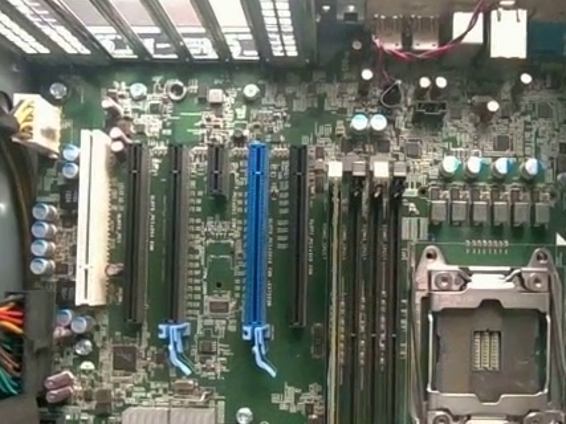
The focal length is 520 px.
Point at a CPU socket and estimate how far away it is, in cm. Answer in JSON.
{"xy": [481, 325], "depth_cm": 26.1}
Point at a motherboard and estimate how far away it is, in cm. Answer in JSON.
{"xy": [396, 264], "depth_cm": 26.4}
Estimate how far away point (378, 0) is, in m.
0.239
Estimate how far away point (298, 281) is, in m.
0.262
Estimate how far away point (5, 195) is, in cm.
25.7
